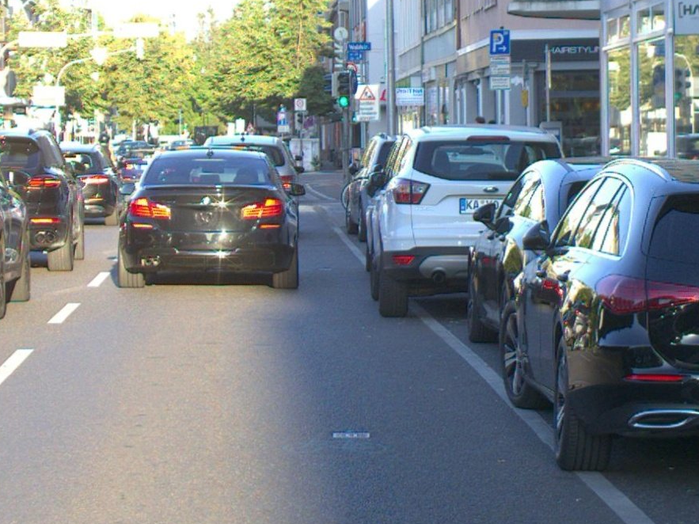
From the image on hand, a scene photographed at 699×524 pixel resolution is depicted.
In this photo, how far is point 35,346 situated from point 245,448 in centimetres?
688

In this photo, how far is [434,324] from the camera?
23.0m

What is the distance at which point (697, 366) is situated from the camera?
1169 centimetres

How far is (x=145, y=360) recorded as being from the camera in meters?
19.0

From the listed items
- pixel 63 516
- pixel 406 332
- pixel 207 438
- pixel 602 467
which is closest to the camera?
pixel 63 516

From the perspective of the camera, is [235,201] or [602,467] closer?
[602,467]

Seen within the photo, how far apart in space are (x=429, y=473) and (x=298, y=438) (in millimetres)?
1539

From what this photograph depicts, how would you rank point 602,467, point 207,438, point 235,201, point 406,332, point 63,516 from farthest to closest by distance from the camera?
point 235,201
point 406,332
point 207,438
point 602,467
point 63,516

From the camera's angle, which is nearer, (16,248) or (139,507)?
(139,507)

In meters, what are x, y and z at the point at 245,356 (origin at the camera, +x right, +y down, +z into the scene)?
(-0.75, 0.68, 19.60)

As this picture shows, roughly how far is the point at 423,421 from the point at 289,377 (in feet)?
9.09

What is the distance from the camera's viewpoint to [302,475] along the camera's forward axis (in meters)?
12.7

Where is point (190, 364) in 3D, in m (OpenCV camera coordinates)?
(-1.10, 0.70, 18.73)

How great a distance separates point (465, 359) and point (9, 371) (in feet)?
10.6

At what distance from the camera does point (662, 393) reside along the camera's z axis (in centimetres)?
1168

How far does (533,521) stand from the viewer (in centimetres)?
1125

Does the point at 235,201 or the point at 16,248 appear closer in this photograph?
the point at 16,248

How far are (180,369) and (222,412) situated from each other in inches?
113

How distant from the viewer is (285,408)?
1571cm

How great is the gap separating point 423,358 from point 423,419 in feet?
13.0

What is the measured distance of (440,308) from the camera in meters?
25.2

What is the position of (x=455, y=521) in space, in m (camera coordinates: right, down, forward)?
(0.44, 1.07, 11.36)

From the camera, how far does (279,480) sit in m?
12.4
